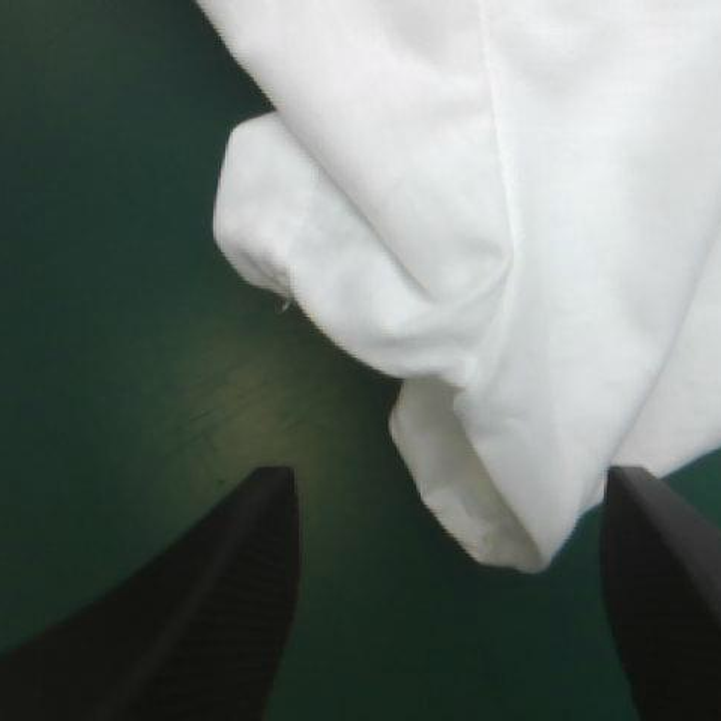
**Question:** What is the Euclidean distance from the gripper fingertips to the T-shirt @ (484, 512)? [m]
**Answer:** 0.059 meters

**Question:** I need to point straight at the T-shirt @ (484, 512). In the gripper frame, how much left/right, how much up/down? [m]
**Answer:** right by 0.008 meters / down by 0.033 meters

